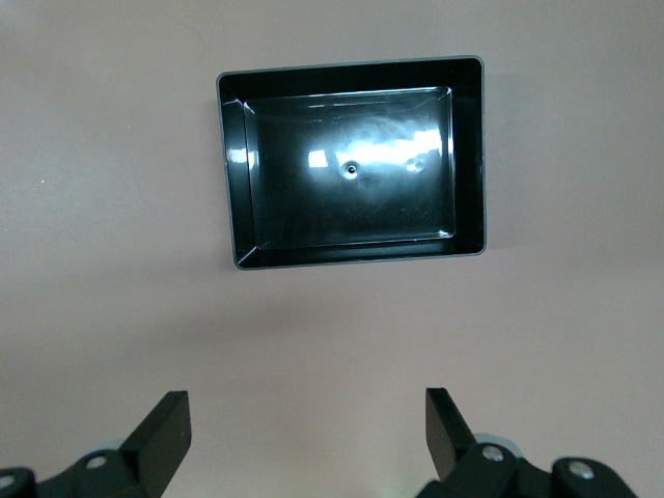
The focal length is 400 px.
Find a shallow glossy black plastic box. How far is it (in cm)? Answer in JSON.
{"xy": [356, 160], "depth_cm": 58.2}
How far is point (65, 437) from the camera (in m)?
0.65
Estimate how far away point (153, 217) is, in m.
0.60
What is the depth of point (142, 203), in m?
0.59
